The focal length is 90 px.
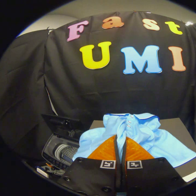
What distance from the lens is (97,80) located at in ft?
2.81

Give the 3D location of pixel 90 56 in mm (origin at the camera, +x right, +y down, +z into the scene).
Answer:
(-101, -462, 777)

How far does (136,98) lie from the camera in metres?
0.77

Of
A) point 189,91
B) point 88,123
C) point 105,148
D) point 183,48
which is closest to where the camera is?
point 105,148

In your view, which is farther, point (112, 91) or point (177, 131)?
point (112, 91)

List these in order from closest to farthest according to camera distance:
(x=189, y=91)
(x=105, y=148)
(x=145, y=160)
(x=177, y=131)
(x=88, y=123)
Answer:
(x=145, y=160) → (x=105, y=148) → (x=177, y=131) → (x=189, y=91) → (x=88, y=123)

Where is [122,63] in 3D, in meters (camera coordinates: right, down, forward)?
(0.196, -0.355, 0.693)

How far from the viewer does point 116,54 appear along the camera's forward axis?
683 mm

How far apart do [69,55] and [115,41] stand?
489 millimetres

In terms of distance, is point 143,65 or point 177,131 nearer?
point 177,131

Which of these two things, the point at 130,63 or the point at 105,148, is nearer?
the point at 105,148

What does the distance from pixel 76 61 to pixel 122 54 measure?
47.0cm

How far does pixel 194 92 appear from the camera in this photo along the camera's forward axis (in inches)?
17.93

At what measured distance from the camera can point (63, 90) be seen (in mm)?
927

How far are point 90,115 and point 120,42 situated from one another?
3.023 ft

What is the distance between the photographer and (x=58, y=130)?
21.50 inches

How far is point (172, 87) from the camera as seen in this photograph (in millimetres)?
576

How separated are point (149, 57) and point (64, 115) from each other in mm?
1158

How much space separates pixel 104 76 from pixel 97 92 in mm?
204

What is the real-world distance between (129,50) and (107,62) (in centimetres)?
23.3

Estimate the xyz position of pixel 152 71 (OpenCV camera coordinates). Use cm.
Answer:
(44.5, -26.2, 60.6)

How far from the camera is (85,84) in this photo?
89.7 cm

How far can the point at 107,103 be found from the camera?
90.3 centimetres
